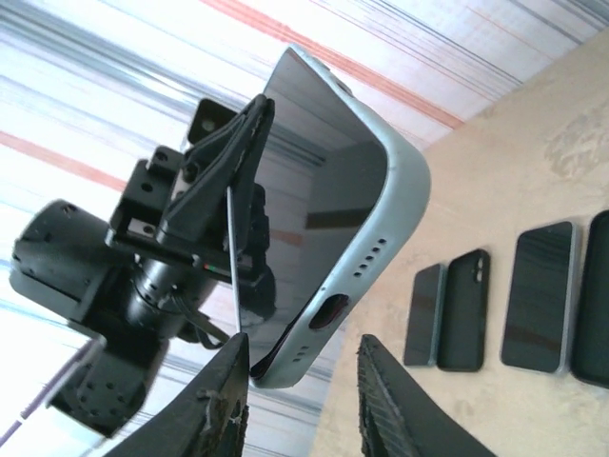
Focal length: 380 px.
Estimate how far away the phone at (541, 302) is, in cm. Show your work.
Physical size ≈ 14.5 cm
Endpoints: (532, 369), (553, 224)
Size in the image = √((553 - 532)² + (369 - 224)²) = 147 px
Distance from the camera = focal length · physical size / size in the image = 380 · 14.5 / 147 = 37.5 cm
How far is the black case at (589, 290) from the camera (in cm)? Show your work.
Physical size ≈ 13.6 cm
Endpoints: (589, 226), (589, 383)
Size in the image = 383 - 226 = 157 px
Distance from the camera = focal length · physical size / size in the image = 380 · 13.6 / 157 = 32.9 cm
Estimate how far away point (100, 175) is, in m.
0.792
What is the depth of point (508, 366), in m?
0.368
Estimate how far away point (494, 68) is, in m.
0.534
